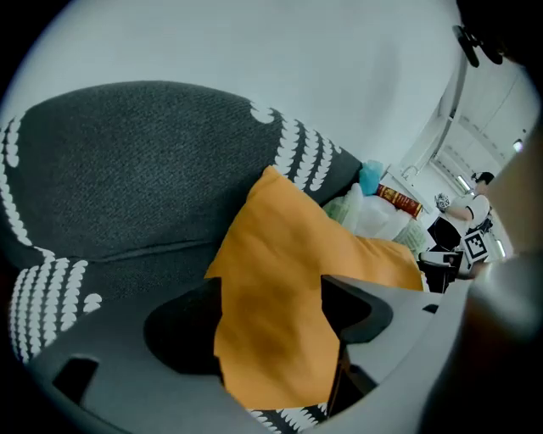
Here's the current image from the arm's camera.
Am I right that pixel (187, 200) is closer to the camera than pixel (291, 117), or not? yep
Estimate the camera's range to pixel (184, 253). 24.7 cm.
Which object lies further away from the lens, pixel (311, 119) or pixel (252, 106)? Pixel (311, 119) is further away.
